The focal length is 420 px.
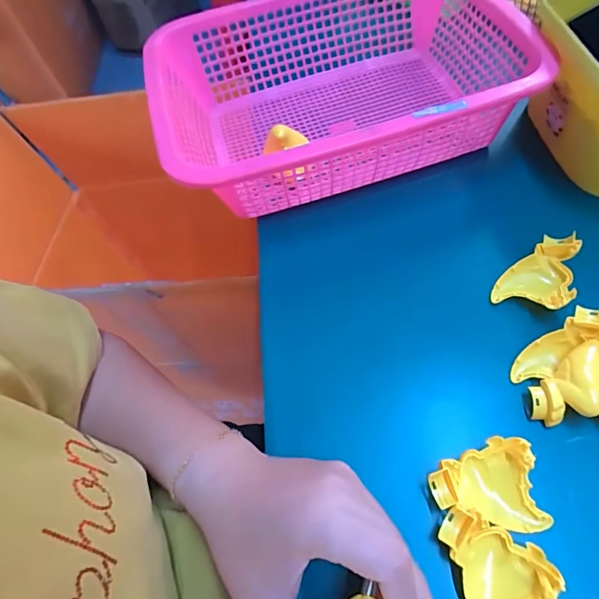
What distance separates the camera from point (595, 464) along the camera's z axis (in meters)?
0.259

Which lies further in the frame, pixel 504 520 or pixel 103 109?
pixel 103 109

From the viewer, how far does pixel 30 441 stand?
21.1 cm

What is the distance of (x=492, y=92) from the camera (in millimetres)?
323

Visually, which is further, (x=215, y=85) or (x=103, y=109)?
(x=103, y=109)

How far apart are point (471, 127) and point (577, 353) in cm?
21.7

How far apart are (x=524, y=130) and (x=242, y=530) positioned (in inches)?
18.90

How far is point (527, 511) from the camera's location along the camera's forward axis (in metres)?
0.251

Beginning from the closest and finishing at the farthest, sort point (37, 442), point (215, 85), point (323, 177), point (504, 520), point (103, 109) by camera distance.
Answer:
point (37, 442) < point (504, 520) < point (323, 177) < point (215, 85) < point (103, 109)

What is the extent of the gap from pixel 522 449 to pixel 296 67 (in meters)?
0.478

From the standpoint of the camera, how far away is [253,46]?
480mm

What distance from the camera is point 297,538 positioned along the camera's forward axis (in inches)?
7.91

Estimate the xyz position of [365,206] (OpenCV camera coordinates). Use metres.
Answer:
(0.068, -0.093, 0.411)

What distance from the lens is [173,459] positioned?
0.274 metres

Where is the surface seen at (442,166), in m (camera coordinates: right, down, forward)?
(0.147, -0.135, 0.411)

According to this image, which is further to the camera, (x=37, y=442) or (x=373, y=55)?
(x=373, y=55)

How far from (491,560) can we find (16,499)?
0.252 meters

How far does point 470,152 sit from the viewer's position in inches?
16.18

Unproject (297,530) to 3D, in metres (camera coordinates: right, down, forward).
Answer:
(0.000, 0.112, 0.202)

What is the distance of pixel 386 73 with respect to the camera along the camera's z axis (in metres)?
0.514

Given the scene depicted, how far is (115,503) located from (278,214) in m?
0.280

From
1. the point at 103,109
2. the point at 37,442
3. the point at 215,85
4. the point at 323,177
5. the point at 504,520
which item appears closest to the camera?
the point at 37,442

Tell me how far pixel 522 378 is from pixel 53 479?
293 mm
